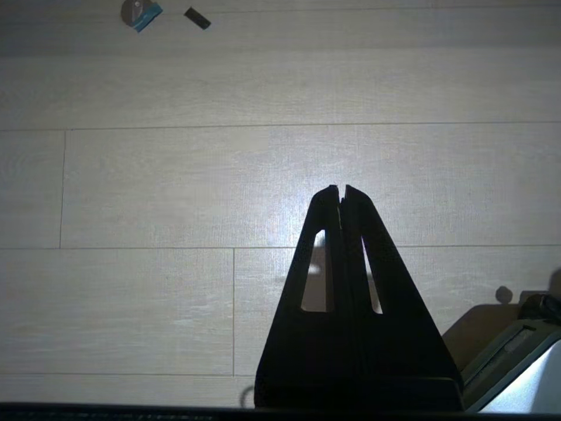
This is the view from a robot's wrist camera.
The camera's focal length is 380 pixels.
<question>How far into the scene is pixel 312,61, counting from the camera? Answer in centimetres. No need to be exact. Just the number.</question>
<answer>62</answer>
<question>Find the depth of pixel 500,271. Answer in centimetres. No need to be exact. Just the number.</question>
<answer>56</answer>
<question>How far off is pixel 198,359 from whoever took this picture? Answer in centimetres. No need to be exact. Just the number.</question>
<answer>60</answer>
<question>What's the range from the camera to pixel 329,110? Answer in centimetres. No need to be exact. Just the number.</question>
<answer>61</answer>
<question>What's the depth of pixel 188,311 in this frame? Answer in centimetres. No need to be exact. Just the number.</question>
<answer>60</answer>
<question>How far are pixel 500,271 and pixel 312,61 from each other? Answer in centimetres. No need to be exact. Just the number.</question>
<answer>45</answer>
